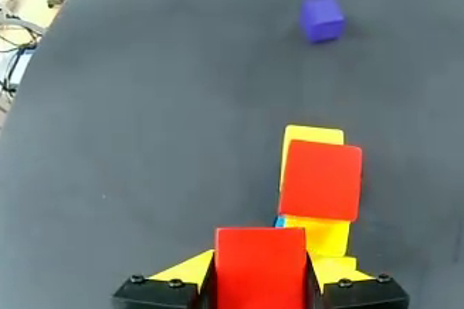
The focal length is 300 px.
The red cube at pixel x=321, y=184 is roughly 29 millimetres across.
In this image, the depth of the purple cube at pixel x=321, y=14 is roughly 246 millimetres.
